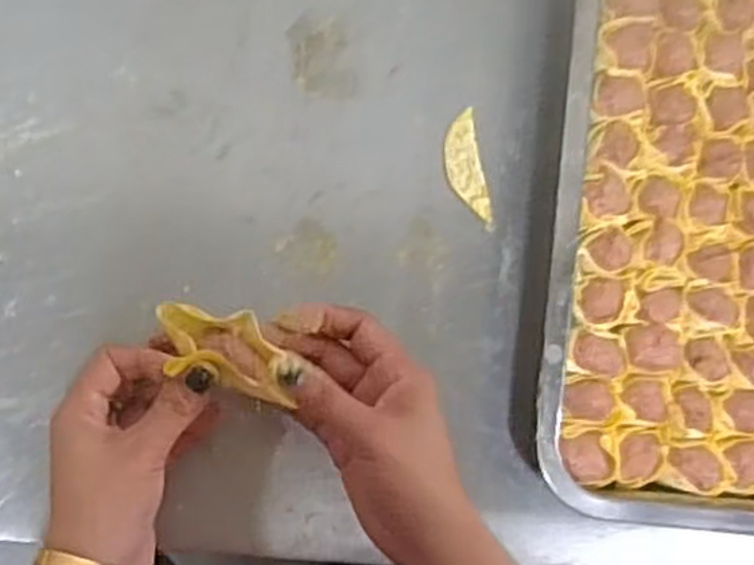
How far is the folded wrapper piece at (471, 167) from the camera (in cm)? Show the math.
Edges: (465, 109), (491, 228)
Real span ≈ 7.0 cm
Span in pixels = √((491 - 465)² + (228 - 109)²) = 122 px
Focal length ≈ 910 px
Distance from the camera = focal length · real span / span in pixels = 910 · 7.0 / 122 = 52.2 cm
